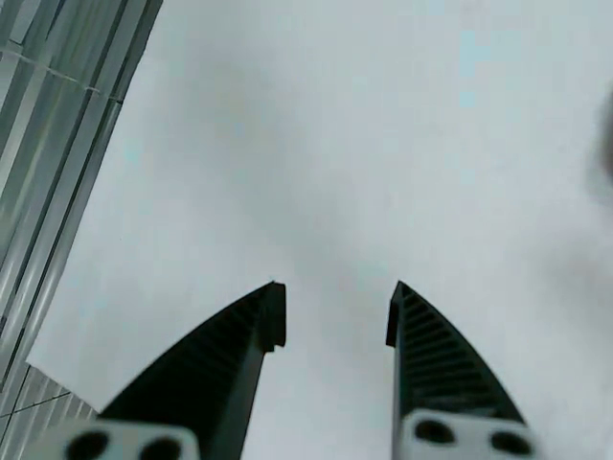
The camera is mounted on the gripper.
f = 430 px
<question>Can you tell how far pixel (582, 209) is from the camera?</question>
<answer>24.6 centimetres</answer>
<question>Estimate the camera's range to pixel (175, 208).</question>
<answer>31.3 centimetres</answer>
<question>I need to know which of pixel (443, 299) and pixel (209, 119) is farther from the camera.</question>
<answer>Pixel (209, 119)</answer>
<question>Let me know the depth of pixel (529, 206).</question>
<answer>25.3 centimetres</answer>
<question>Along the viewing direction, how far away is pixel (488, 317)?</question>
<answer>25.6 centimetres</answer>
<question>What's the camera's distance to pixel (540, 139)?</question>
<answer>25.2 centimetres</answer>
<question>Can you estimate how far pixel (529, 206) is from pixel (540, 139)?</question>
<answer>3.9 centimetres</answer>
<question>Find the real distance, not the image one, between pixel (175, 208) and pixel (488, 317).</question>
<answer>21.7 centimetres</answer>
